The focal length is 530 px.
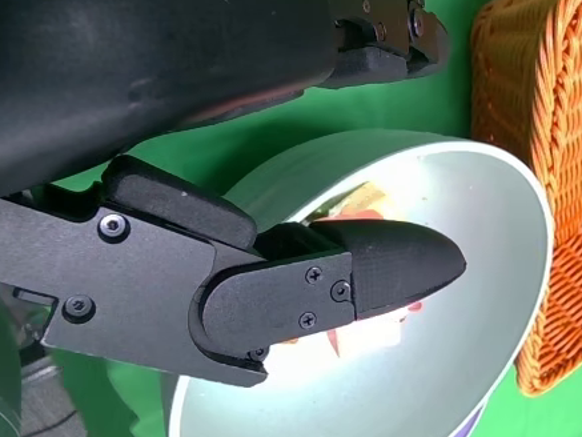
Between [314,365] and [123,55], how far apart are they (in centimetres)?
24.9

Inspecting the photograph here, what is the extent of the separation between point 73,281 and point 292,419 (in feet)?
0.693

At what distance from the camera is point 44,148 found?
0.235 feet

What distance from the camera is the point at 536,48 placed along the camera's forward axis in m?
0.213

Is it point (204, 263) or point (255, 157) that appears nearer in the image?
point (204, 263)

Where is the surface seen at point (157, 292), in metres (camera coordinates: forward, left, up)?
(0.102, 0.025, -0.014)

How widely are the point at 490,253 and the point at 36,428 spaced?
3.632 feet

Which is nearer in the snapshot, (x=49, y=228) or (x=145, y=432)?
(x=49, y=228)

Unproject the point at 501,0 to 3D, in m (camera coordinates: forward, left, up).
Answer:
(0.268, -0.112, 0.117)

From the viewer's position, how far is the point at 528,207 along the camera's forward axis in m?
0.240

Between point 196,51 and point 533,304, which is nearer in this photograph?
point 196,51

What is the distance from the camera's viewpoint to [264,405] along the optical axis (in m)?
0.271

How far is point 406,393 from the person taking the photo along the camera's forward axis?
301 millimetres

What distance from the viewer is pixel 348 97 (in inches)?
10.42

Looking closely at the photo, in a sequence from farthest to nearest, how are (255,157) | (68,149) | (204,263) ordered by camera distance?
(255,157)
(204,263)
(68,149)

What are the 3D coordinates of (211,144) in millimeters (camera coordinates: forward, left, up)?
(242, 35, 33)

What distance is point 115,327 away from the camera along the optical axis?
101 millimetres

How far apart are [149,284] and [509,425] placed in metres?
0.563

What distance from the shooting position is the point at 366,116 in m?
0.275

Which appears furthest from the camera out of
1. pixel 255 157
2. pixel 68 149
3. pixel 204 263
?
pixel 255 157

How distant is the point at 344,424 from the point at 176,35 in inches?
10.28

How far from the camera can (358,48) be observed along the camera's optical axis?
0.425ft
